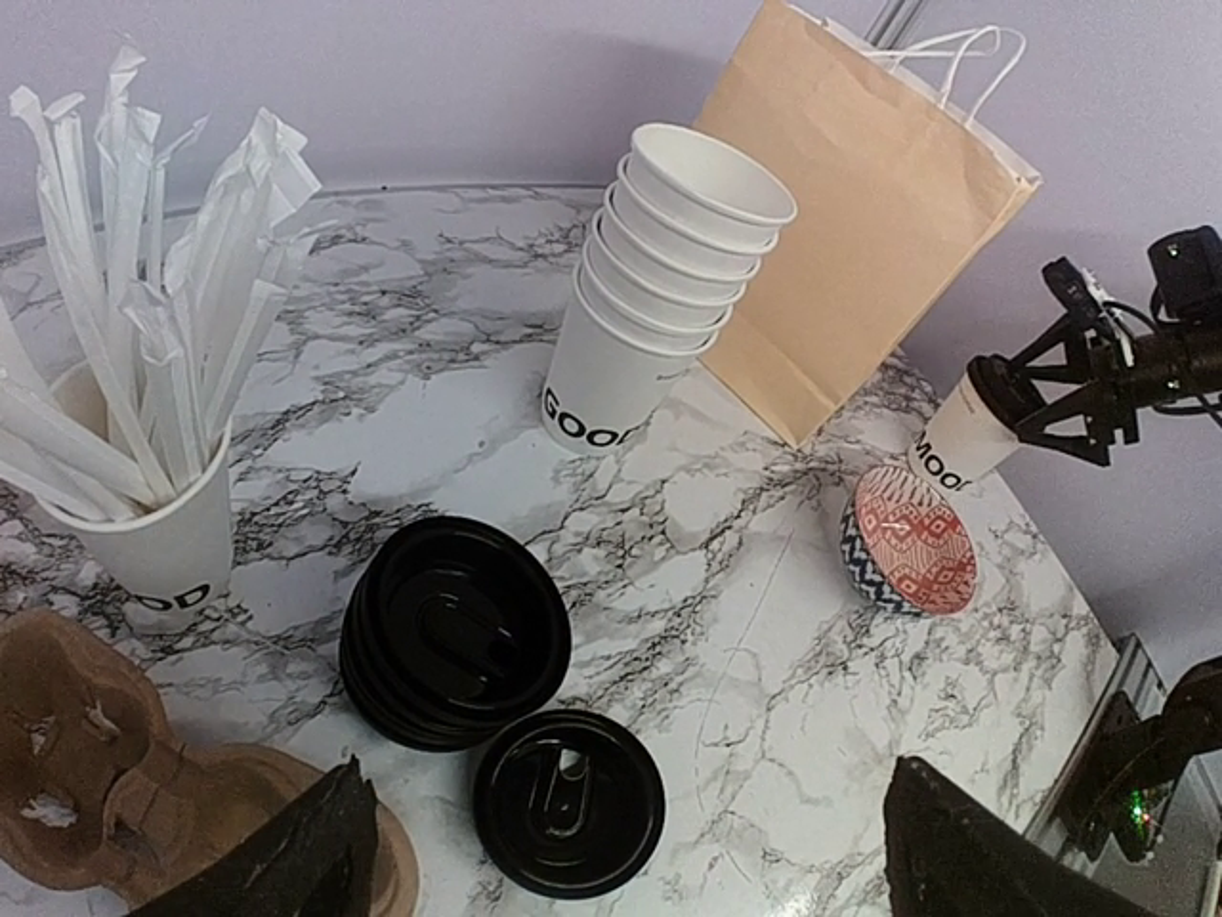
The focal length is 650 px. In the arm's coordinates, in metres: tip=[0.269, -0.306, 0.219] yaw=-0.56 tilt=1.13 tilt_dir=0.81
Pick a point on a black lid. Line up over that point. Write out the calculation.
Black lid: at (569, 797)
Where the gripper would land: (450, 857)
Gap right in the picture ≈ 0.053 m
Gap up in the picture ≈ 0.033 m
Picture right, in the arm's axes = (cos(yaw), sin(yaw)) = (cos(-0.56), sin(-0.56)) = (0.847, -0.531)
Picture up, in the arm's axes = (-sin(yaw), cos(yaw)) = (0.531, 0.847)
Move = gap right · picture right + gap up · picture up = 0.053 · (0.847, -0.531) + 0.033 · (0.531, 0.847) = (0.062, 0.000) m
New position = tip + move = (0.269, -0.306) + (0.062, 0.000) = (0.331, -0.306) m
Length of the move = √(0.062² + 0.000²) = 0.062 m
Already lined up (within 0.02 m)? 0.062 ≥ 0.02, so no
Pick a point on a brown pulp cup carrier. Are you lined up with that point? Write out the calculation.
Brown pulp cup carrier: at (111, 803)
Where the gripper would land: (450, 857)
Gap right in the picture ≈ -0.143 m
Gap up in the picture ≈ -0.011 m (measured parallel to the ground, though from here the point appears above the landing spot)
Picture right, in the arm's axes = (cos(yaw), sin(yaw)) = (cos(-0.56), sin(-0.56)) = (0.847, -0.531)
Picture up, in the arm's axes = (-sin(yaw), cos(yaw)) = (0.531, 0.847)
Move = gap right · picture right + gap up · picture up = -0.143 · (0.847, -0.531) + (-0.011) · (0.531, 0.847) = (-0.127, 0.067) m
New position = tip + move = (0.269, -0.306) + (-0.127, 0.067) = (0.142, -0.239) m
Length of the move = √((-0.127)² + 0.067²) = 0.144 m
Lined up (within 0.02 m)? 0.144 ≥ 0.02, so no
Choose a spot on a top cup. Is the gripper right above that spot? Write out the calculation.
Top cup: at (711, 172)
Where the gripper would land: (450, 857)
Gap right in the picture ≈ 0.061 m
Gap up in the picture ≈ 0.300 m
Picture right, in the arm's axes = (cos(yaw), sin(yaw)) = (cos(-0.56), sin(-0.56)) = (0.847, -0.531)
Picture up, in the arm's axes = (-sin(yaw), cos(yaw)) = (0.531, 0.847)
Move = gap right · picture right + gap up · picture up = 0.061 · (0.847, -0.531) + 0.300 · (0.531, 0.847) = (0.211, 0.222) m
New position = tip + move = (0.269, -0.306) + (0.211, 0.222) = (0.480, -0.084) m
Length of the move = √(0.211² + 0.222²) = 0.306 m
Lined up (within 0.02 m)? 0.306 ≥ 0.02, so no
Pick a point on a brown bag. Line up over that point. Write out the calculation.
Brown bag: at (902, 182)
Where the gripper would land: (450, 857)
Gap right in the picture ≈ 0.185 m
Gap up in the picture ≈ 0.340 m
Picture right, in the arm's axes = (cos(yaw), sin(yaw)) = (cos(-0.56), sin(-0.56)) = (0.847, -0.531)
Picture up, in the arm's axes = (-sin(yaw), cos(yaw)) = (0.531, 0.847)
Move = gap right · picture right + gap up · picture up = 0.185 · (0.847, -0.531) + 0.340 · (0.531, 0.847) = (0.337, 0.190) m
New position = tip + move = (0.269, -0.306) + (0.337, 0.190) = (0.606, -0.116) m
Length of the move = √(0.337² + 0.190²) = 0.387 m
Already lined up (within 0.02 m)? 0.387 ≥ 0.02, so no
